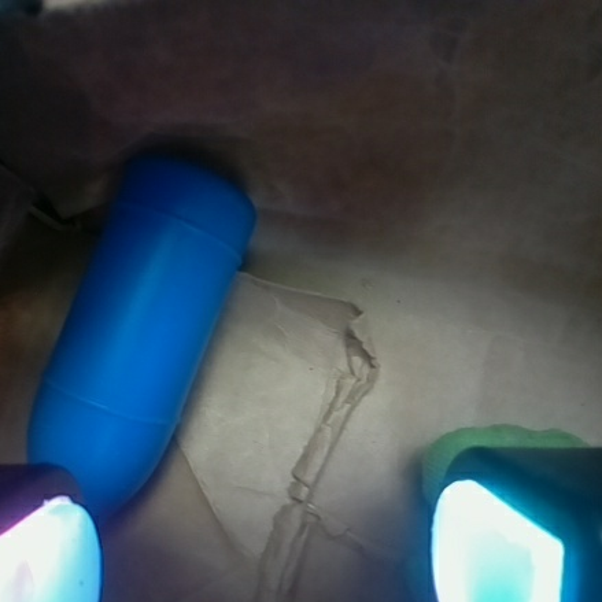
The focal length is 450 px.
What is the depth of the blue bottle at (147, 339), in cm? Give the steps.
Real size ~ 3.1 cm
Edges: (71, 309), (201, 361)
Size in the image = sqrt((201 - 71)**2 + (361 - 309)**2) = 140 px
Distance = focal length * real size / size in the image = 450 * 3.1 / 140 = 10.0 cm
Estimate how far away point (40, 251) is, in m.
0.134
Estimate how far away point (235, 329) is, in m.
0.127
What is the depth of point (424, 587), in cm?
10.8
